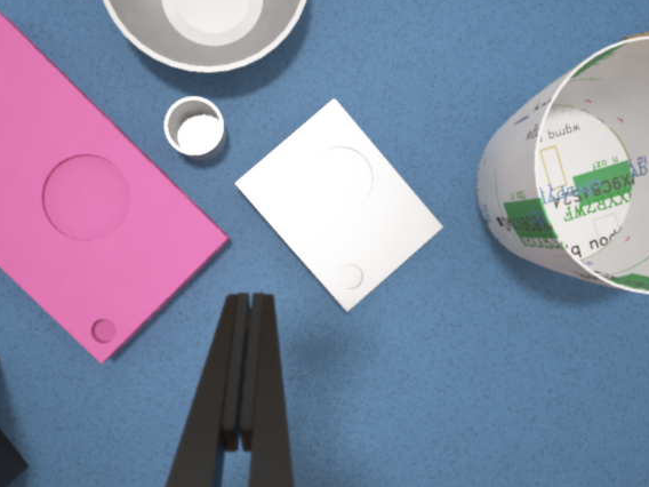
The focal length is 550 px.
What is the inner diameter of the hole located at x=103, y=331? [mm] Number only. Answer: 15
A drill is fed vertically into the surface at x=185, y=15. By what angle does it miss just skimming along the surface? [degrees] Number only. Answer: 89
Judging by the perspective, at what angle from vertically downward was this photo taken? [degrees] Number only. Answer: 5
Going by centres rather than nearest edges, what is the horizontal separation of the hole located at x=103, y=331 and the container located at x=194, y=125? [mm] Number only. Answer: 137
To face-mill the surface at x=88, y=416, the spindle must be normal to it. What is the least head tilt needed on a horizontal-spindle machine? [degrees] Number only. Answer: 90
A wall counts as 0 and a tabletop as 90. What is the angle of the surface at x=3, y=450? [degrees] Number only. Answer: 0
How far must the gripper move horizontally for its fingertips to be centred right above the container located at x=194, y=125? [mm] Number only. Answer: 93
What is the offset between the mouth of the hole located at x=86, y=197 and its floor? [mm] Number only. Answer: 4
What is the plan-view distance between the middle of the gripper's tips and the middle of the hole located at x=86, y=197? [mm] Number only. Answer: 117
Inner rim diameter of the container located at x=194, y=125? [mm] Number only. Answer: 32
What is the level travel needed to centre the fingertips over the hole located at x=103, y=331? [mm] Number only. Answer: 110
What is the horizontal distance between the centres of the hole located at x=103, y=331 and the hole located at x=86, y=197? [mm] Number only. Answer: 82
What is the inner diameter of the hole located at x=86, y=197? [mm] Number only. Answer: 53
